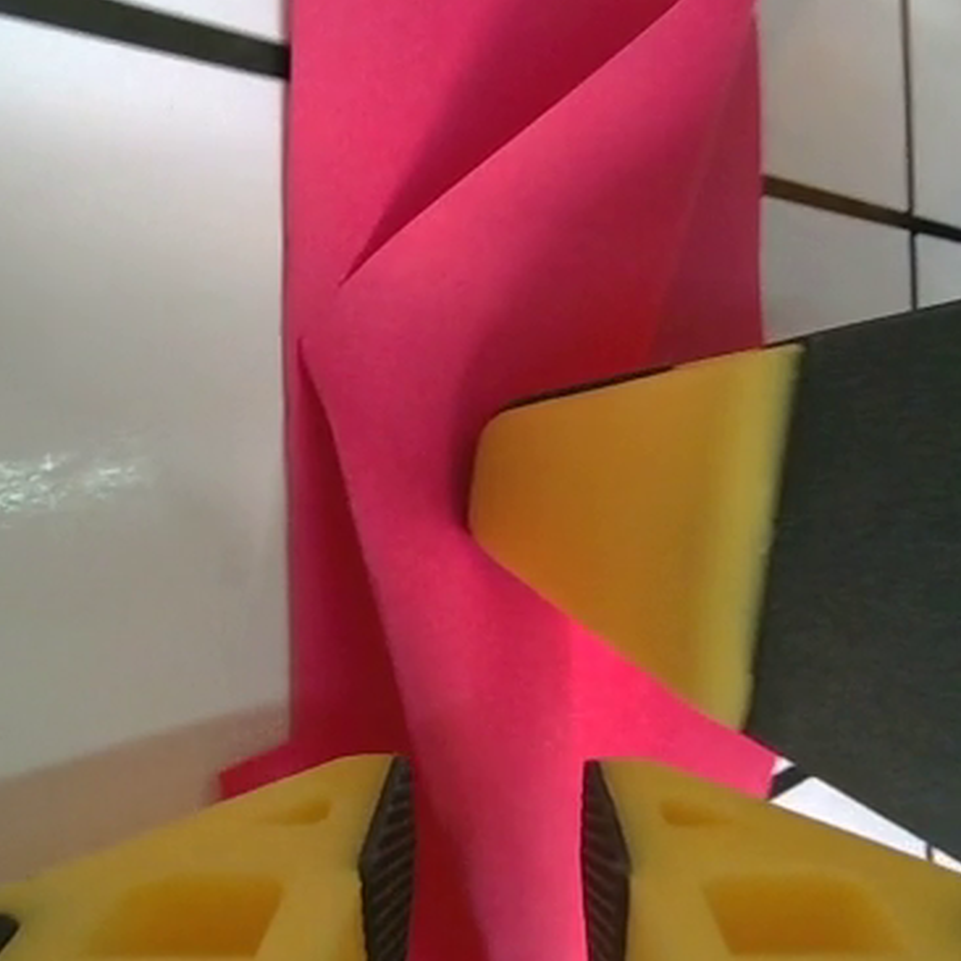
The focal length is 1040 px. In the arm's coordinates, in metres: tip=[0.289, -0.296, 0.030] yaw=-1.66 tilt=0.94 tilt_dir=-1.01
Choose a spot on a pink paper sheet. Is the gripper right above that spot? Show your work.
Pink paper sheet: pixel (526, 164)
Where the gripper would land: (341, 759)
Gap right in the image ~ 0.027 m
Gap up in the image ~ 0.069 m
Image right, in the arm's axes = (cos(yaw), sin(yaw)) = (cos(-1.66), sin(-1.66)) = (-0.089, -0.996)
Image up, in the arm's axes = (-sin(yaw), cos(yaw)) = (0.996, -0.089)
Move = gap right * image right + gap up * image up = 0.027 * (-0.089, -0.996) + 0.069 * (0.996, -0.089) = (0.066, -0.033) m
Goal = tip + move = (0.289, -0.296) + (0.066, -0.033) = (0.355, -0.329) m
Length of the move = sqrt(0.066**2 + (-0.033)**2) = 0.074 m
Lined up (within 0.02 m)? 0.074 >= 0.02, so no
